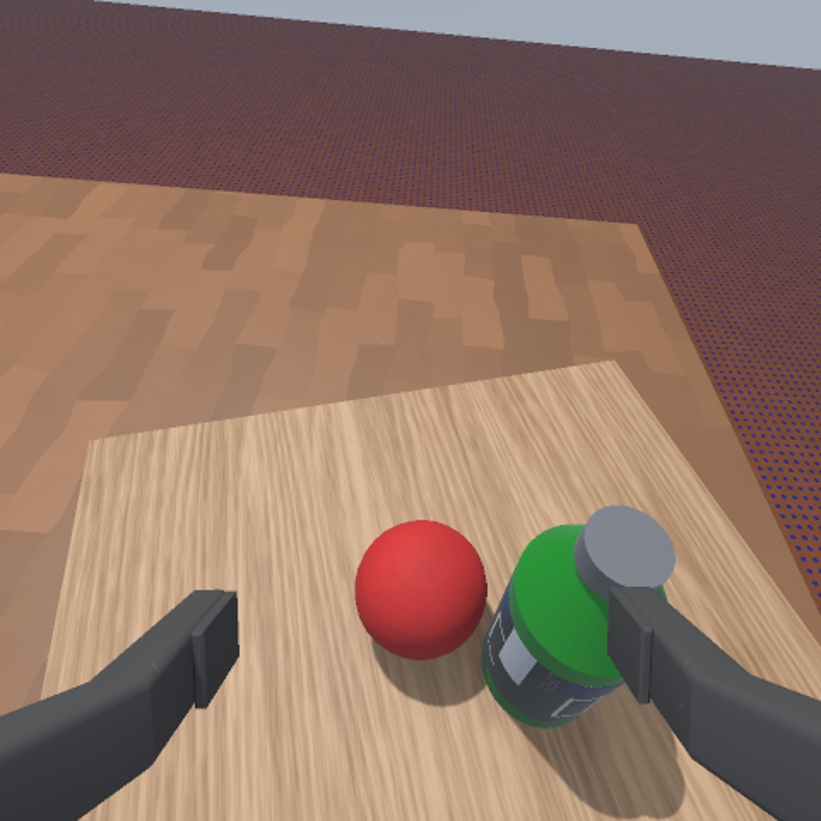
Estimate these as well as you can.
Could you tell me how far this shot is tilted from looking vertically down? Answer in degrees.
41
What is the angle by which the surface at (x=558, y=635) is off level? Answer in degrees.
57
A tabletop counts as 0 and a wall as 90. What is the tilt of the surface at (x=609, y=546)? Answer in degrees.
0
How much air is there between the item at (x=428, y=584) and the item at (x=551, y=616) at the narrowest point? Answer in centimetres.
0.5
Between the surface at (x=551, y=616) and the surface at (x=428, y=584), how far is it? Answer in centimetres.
6.3
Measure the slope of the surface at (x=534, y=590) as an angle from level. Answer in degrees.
57
